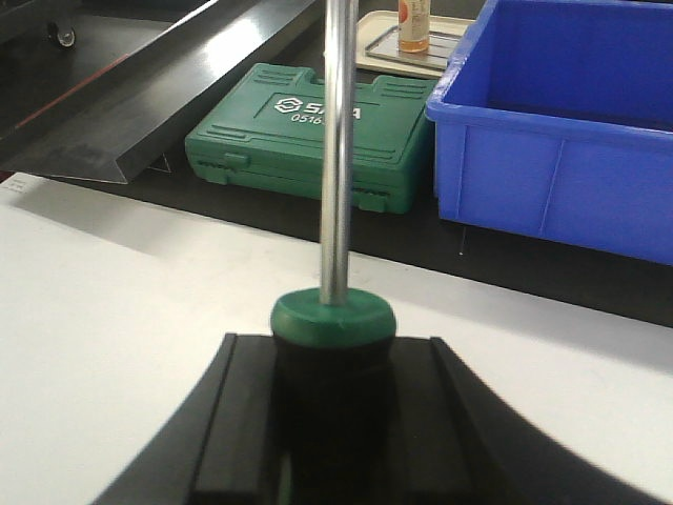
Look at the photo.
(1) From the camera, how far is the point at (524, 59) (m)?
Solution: 0.826 metres
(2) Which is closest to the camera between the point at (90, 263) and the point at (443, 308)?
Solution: The point at (443, 308)
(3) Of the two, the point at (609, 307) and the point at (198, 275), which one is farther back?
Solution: The point at (198, 275)
